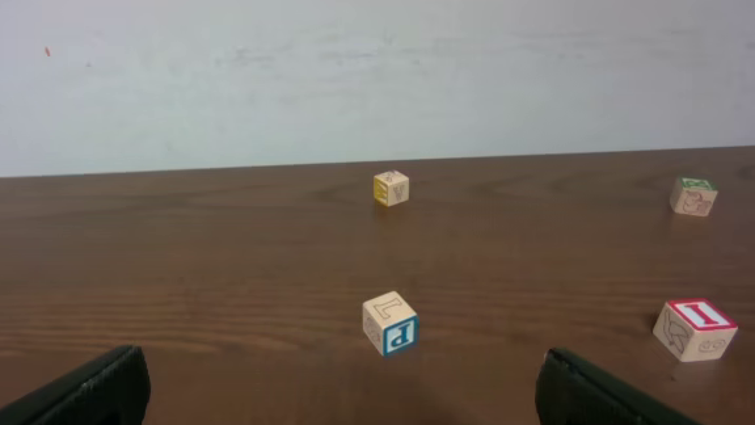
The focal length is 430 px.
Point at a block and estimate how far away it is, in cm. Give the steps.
Location: (695, 329)
Edge pixels: (674, 353), (713, 306)
Apparent size = sqrt((713 - 674)^2 + (353 - 306)^2) = 61 px
Actual size: about 4.2 cm
Depth = focal length * actual size / apparent size = 430 * 4.2 / 61 = 29.6 cm
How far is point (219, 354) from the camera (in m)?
0.323
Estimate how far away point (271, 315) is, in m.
0.357
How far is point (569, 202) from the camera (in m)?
0.494
